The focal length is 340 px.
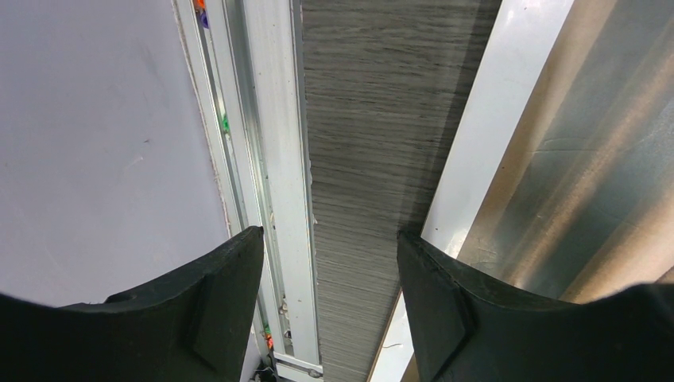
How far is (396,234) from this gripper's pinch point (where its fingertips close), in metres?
0.029

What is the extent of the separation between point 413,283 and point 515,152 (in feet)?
0.184

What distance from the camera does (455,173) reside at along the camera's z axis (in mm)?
123

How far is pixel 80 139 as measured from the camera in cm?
14.5

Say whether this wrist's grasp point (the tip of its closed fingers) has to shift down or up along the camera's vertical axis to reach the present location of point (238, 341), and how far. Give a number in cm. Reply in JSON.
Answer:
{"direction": "down", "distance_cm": 3.0}

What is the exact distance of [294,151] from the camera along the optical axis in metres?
0.164

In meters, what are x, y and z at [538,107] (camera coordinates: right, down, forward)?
(0.062, -0.026, 0.105)

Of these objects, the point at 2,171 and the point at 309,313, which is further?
the point at 309,313

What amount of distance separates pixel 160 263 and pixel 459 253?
0.169 metres

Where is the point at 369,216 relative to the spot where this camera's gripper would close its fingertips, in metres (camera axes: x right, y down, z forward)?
(0.017, -0.008, 0.002)

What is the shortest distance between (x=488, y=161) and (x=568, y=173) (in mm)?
25

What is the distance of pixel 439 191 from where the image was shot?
0.425ft

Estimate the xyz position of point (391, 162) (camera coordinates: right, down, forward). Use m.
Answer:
(0.021, -0.012, 0.133)

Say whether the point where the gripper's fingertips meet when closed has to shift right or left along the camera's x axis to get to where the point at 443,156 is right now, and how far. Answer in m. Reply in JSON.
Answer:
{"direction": "right", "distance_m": 0.041}

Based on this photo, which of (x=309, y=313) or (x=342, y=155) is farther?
(x=309, y=313)

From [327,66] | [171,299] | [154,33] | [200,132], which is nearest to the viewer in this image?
[171,299]

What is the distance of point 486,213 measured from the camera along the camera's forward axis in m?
0.129

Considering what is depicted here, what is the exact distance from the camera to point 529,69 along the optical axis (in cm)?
9.9

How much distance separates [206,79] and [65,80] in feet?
0.229

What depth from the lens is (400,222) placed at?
147 mm

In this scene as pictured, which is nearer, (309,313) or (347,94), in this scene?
(347,94)

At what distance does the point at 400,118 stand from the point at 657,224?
9.1cm

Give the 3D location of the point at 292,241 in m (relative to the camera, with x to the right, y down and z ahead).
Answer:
(-0.026, 0.028, 0.203)

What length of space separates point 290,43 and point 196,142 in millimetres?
107

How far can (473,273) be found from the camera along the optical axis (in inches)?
3.67

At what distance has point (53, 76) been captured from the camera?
131 millimetres

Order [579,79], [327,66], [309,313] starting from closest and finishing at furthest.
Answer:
[579,79] → [327,66] → [309,313]
